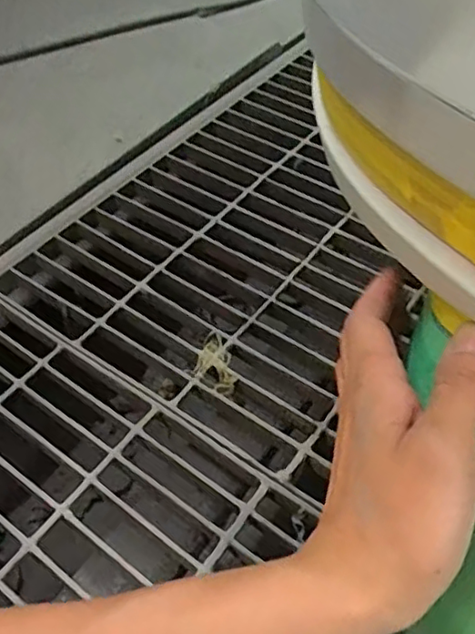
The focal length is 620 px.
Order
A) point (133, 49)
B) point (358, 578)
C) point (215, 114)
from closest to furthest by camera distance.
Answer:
point (358, 578) < point (215, 114) < point (133, 49)

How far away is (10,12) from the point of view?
133.3cm

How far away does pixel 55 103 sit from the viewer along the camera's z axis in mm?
987

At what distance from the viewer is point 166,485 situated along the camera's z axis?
0.684 m

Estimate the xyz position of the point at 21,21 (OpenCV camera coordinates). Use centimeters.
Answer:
(-47.5, -65.0, 135.3)

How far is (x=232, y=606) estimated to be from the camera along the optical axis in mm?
229

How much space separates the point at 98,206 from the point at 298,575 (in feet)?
2.430

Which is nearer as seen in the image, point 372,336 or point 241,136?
point 372,336

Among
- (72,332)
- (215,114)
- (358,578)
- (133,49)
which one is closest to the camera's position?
(358,578)

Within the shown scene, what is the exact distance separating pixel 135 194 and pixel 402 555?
789 millimetres

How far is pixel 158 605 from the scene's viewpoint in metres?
0.226

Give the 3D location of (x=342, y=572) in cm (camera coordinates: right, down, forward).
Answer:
(3.9, 9.4, 22.9)

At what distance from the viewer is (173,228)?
0.992 metres

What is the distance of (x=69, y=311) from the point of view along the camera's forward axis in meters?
0.792

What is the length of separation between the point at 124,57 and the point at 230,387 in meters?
0.729

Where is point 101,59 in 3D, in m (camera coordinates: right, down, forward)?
(-0.248, -0.469, 1.119)

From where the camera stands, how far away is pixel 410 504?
22.3cm

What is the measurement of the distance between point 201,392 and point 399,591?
495 millimetres

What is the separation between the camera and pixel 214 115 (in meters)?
1.043

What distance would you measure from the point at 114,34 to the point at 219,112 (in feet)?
1.014

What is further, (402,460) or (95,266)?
(95,266)

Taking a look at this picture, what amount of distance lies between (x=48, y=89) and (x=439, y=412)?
95.5 cm

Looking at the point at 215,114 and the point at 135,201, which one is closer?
the point at 135,201
